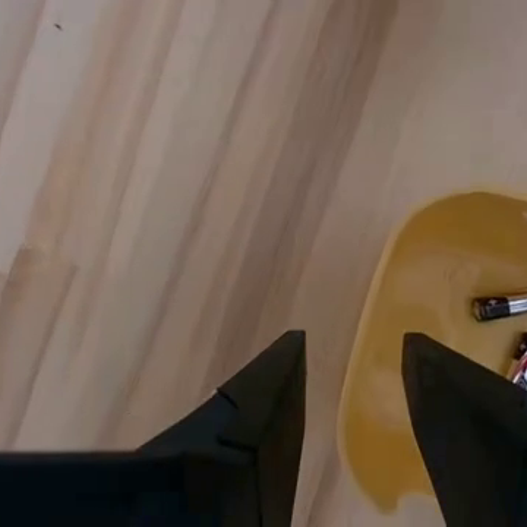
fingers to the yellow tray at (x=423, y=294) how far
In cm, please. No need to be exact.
About 10 centimetres
